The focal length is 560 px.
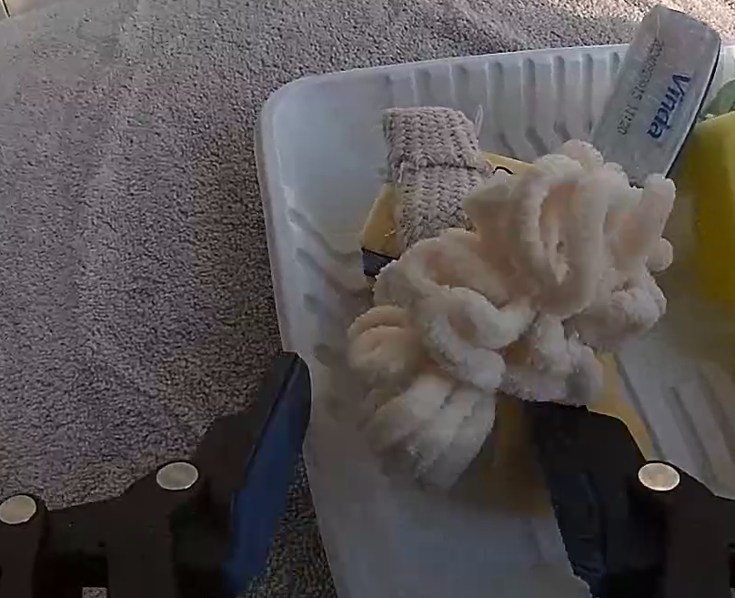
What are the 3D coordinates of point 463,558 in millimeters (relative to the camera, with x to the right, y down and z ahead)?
(24, 70, 137)

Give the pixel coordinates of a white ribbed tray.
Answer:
(465,592)

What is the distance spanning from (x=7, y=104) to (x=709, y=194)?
332 mm

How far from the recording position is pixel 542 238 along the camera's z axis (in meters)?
0.092

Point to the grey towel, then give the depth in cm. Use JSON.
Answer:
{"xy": [55, 209], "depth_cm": 20.8}

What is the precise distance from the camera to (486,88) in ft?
0.687

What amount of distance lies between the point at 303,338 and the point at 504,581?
8.3 cm

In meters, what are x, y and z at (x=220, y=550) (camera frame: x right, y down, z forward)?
(-0.021, 0.036, 0.073)

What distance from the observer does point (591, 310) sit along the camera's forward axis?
94 millimetres

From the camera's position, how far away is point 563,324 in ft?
0.314

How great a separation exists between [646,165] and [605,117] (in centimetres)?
1.9

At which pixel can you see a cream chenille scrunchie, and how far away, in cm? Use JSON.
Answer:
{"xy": [510, 282], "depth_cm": 9.6}

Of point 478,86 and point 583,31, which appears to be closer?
point 478,86

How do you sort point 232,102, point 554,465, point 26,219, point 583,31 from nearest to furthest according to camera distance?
point 554,465 < point 26,219 < point 232,102 < point 583,31

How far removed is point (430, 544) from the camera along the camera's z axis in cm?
13.9

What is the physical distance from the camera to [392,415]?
99 millimetres

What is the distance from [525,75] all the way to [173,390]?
17.8 centimetres

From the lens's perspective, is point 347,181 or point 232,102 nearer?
point 347,181

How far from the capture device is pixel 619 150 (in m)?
0.137

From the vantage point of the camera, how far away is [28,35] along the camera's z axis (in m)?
0.291
